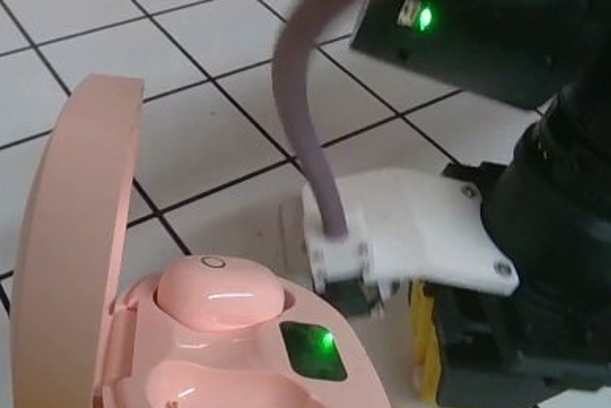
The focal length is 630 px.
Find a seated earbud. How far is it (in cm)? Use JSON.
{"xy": [213, 293], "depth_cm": 9.7}
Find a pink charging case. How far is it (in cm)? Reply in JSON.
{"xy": [233, 393], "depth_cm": 8.6}
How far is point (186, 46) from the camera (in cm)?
49.3
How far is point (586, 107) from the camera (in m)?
0.186
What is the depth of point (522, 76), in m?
0.171
